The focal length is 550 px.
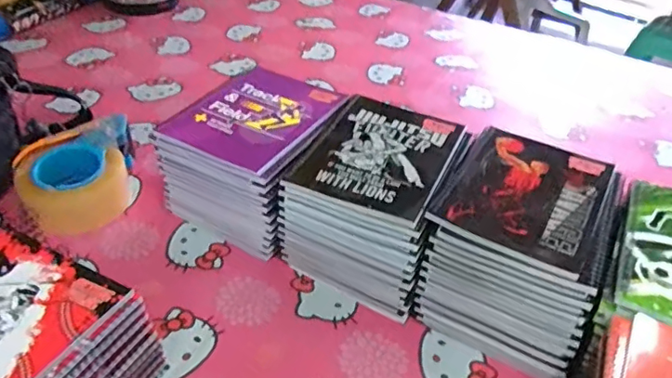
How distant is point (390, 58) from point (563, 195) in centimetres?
58.4

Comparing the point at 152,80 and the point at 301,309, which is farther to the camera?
the point at 152,80

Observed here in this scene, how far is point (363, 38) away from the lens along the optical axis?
1123mm

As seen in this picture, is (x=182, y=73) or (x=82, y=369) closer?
(x=82, y=369)

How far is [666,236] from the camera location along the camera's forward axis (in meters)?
0.527

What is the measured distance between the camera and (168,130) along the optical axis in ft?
2.093

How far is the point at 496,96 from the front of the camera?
97.3 centimetres

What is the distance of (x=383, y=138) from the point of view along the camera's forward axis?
636 millimetres

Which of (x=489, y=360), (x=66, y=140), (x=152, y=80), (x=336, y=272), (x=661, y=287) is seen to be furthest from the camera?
(x=152, y=80)

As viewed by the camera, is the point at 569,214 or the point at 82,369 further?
the point at 569,214

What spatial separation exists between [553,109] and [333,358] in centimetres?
63.6

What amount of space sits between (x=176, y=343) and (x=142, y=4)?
0.921m

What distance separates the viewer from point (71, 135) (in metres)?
0.705

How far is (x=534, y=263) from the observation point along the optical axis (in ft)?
1.633

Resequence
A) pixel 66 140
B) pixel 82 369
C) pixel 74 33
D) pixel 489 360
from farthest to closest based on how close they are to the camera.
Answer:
1. pixel 74 33
2. pixel 66 140
3. pixel 489 360
4. pixel 82 369

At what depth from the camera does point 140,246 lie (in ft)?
2.144

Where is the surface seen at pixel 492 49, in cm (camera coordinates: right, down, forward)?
(32.4, -28.8, 112.7)

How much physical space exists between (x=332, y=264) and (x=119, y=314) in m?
0.232

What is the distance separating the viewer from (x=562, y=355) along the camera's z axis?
1.635 ft

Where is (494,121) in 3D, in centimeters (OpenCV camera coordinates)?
(26.8, -11.4, 91.6)

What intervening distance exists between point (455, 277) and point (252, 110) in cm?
31.7

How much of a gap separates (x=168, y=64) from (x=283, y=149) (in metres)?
0.524

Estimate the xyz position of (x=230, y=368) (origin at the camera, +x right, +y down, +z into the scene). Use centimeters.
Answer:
(-10.1, 17.2, 52.6)
